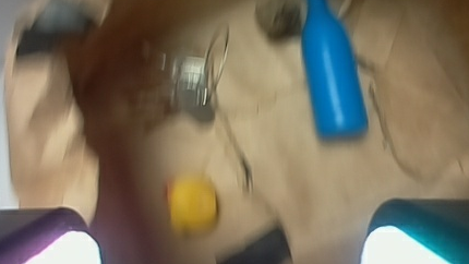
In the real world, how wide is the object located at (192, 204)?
3.0 centimeters
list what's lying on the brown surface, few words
blue bottle, yellow object, silvery wiry item, dark block-like thing, brownish lump
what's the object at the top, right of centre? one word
bottle
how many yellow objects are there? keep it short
just one
